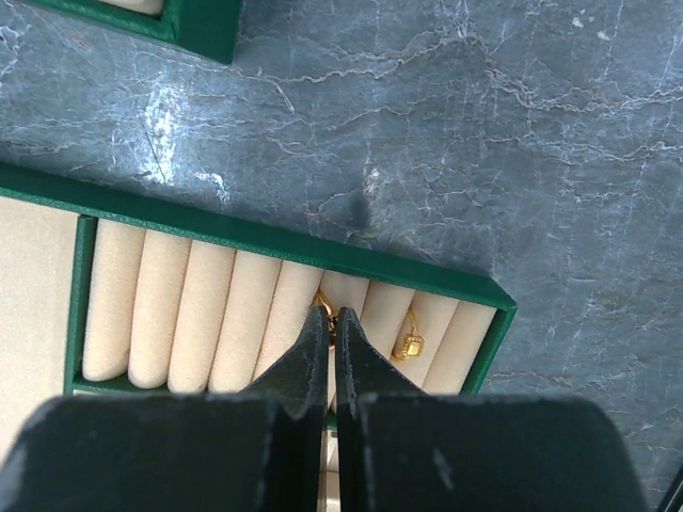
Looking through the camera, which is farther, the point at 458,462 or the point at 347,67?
the point at 347,67

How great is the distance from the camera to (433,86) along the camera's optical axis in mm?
143

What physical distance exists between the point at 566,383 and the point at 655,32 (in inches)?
5.69

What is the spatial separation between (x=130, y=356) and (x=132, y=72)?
10.0 centimetres

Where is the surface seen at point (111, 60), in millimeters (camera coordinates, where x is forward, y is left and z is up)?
(133, 73, 63)

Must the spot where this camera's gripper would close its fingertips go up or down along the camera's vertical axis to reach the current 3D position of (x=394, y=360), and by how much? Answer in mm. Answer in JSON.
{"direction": "down", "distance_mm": 19}

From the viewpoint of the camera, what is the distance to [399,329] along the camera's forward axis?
0.159 m

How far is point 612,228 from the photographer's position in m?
0.166

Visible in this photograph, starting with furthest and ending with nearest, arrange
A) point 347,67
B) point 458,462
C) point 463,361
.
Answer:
point 463,361
point 347,67
point 458,462

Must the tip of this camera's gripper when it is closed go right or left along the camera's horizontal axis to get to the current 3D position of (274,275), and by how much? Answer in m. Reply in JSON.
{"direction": "left", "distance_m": 0.021}

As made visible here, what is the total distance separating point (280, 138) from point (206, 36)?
0.047 metres

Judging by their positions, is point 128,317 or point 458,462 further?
point 128,317

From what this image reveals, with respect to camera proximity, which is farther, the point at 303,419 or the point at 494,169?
the point at 494,169

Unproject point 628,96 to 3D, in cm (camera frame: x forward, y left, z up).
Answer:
(14.8, -10.3, 5.8)

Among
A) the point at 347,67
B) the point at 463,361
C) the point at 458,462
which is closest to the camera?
the point at 458,462

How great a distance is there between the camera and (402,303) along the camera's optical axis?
0.155m

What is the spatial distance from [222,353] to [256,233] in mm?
47

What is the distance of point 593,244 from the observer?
6.60 inches

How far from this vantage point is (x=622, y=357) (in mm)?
189

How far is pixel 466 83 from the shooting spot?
143mm

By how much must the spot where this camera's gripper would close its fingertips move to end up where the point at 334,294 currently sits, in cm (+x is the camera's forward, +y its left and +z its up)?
(0.4, 0.0, 0.7)

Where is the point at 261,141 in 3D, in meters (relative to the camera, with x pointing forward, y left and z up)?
(0.145, 0.027, 0.040)

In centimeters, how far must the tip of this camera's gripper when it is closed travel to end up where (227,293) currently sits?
3.9

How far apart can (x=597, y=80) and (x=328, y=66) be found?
9.5cm

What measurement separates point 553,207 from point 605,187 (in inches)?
0.84

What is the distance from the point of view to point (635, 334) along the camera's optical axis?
18.5 cm

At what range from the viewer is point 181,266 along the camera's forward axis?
145 millimetres
